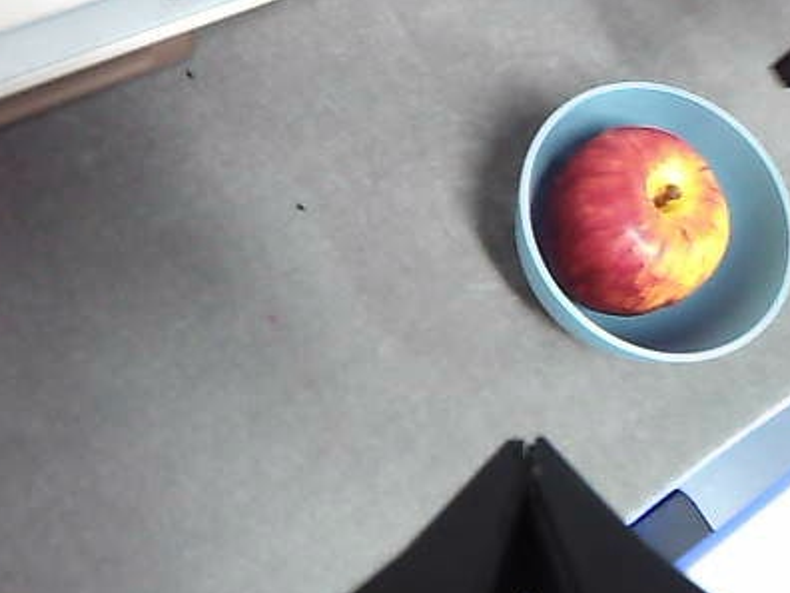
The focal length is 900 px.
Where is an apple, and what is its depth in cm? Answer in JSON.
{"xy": [637, 204], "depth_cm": 34.8}
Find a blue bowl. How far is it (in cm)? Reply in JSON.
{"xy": [739, 302], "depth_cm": 38.0}
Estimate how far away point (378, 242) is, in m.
0.380
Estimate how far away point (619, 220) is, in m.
0.347
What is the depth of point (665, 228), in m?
0.349
